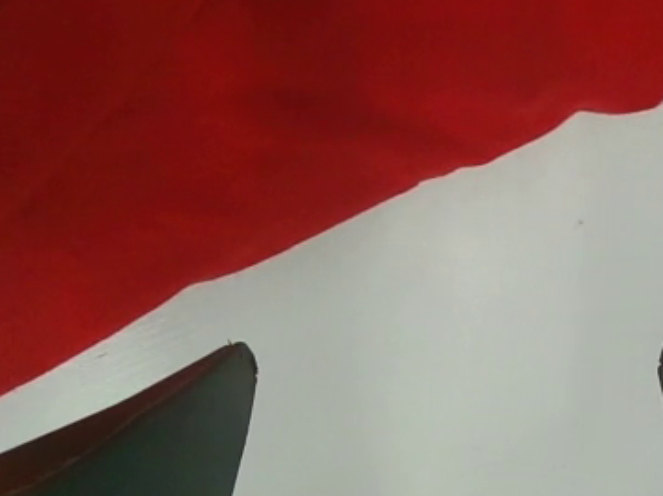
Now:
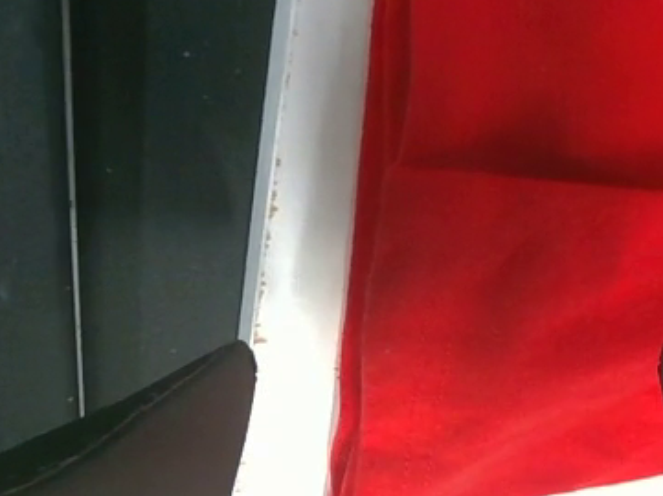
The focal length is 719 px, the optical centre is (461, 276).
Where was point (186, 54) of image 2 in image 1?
out of view
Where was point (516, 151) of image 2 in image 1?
out of view
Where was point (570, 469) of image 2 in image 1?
[197, 235]
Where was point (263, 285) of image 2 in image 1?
out of view
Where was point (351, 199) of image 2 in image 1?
out of view
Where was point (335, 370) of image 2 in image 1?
out of view
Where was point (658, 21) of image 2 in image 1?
out of view
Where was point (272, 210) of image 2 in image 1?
out of view
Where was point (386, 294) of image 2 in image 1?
out of view
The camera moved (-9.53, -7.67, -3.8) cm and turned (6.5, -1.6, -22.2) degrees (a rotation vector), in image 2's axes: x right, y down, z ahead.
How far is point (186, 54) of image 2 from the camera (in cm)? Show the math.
Same point in image 1: out of view, so can't triangulate
Depth ≈ 14.3 cm
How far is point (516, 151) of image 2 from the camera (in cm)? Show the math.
Same point in image 1: out of view, so can't triangulate
Depth ≈ 15.6 cm
